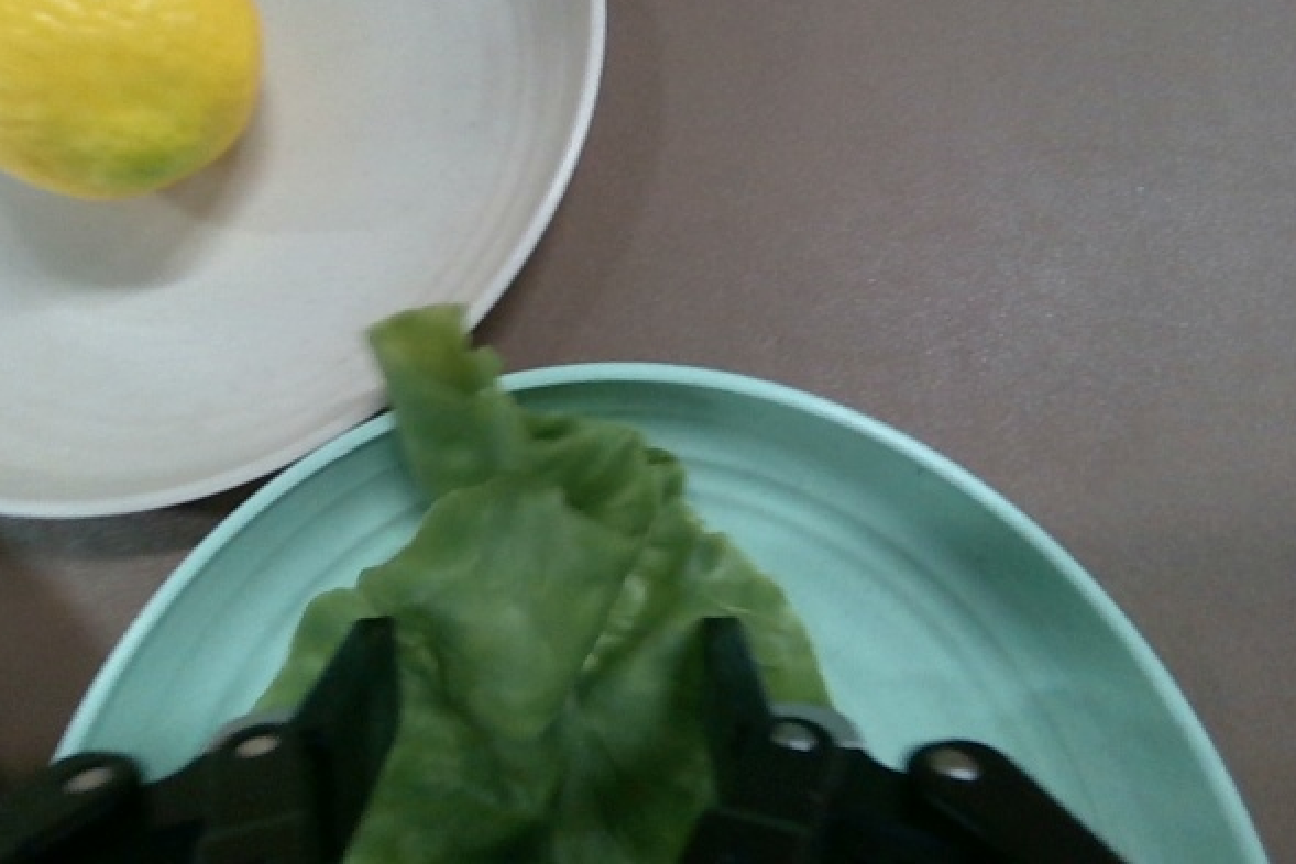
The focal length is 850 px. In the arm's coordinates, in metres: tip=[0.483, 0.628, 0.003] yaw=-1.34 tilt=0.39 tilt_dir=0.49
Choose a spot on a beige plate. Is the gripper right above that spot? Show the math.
Beige plate: pixel (423, 139)
Spot straight below the gripper: (547, 649)
Gap right in the picture ≈ -0.026 m
Gap up in the picture ≈ 0.106 m
Picture right, in the arm's axes = (cos(yaw), sin(yaw)) = (cos(-1.34), sin(-1.34)) = (0.229, -0.973)
Picture up, in the arm's axes = (-sin(yaw), cos(yaw)) = (0.973, 0.229)
Move = gap right * picture right + gap up * picture up = -0.026 * (0.229, -0.973) + 0.106 * (0.973, 0.229) = (0.097, 0.050) m
Target = tip + move = (0.483, 0.628) + (0.097, 0.050) = (0.580, 0.678) m
Length of the move = sqrt(0.097^2 + 0.050^2) = 0.109 m
Lined up (within 0.02 m)? 0.109 >= 0.02, so no
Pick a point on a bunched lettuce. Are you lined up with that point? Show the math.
Bunched lettuce: pixel (546, 625)
Spot straight below the gripper: (547, 649)
Gap right in the picture ≈ 0.004 m
Gap up in the picture ≈ 0.006 m
Picture right, in the arm's axes = (cos(yaw), sin(yaw)) = (cos(-1.34), sin(-1.34)) = (0.229, -0.973)
Picture up, in the arm's axes = (-sin(yaw), cos(yaw)) = (0.973, 0.229)
Move = gap right * picture right + gap up * picture up = 0.004 * (0.229, -0.973) + 0.006 * (0.973, 0.229) = (0.007, -0.003) m
Target = tip + move = (0.483, 0.628) + (0.007, -0.003) = (0.490, 0.625) m
Length of the move = sqrt(0.007^2 + (-0.003)^2) = 0.008 m
Lined up (within 0.02 m)? 0.008 < 0.02, so yes
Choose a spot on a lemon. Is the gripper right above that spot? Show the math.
Lemon: pixel (71, 7)
Spot straight below the gripper: (547, 649)
Gap right in the picture ≈ -0.070 m
Gap up in the picture ≈ 0.105 m
Picture right, in the arm's axes = (cos(yaw), sin(yaw)) = (cos(-1.34), sin(-1.34)) = (0.229, -0.973)
Picture up, in the arm's axes = (-sin(yaw), cos(yaw)) = (0.973, 0.229)
Move = gap right * picture right + gap up * picture up = -0.070 * (0.229, -0.973) + 0.105 * (0.973, 0.229) = (0.086, 0.092) m
Target = tip + move = (0.483, 0.628) + (0.086, 0.092) = (0.569, 0.720) m
Length of the move = sqrt(0.086^2 + 0.092^2) = 0.126 m
Lined up (within 0.02 m)? 0.126 >= 0.02, so no
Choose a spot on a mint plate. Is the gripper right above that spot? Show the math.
Mint plate: pixel (951, 579)
Spot straight below the gripper: (547, 649)
Gap right in the picture ≈ 0.075 m
Gap up in the picture ≈ 0.012 m
Picture right, in the arm's axes = (cos(yaw), sin(yaw)) = (cos(-1.34), sin(-1.34)) = (0.229, -0.973)
Picture up, in the arm's axes = (-sin(yaw), cos(yaw)) = (0.973, 0.229)
Move = gap right * picture right + gap up * picture up = 0.075 * (0.229, -0.973) + 0.012 * (0.973, 0.229) = (0.029, -0.070) m
Target = tip + move = (0.483, 0.628) + (0.029, -0.070) = (0.512, 0.558) m
Length of the move = sqrt(0.029^2 + (-0.070)^2) = 0.076 m
Lined up (within 0.02 m)? 0.076 >= 0.02, so no
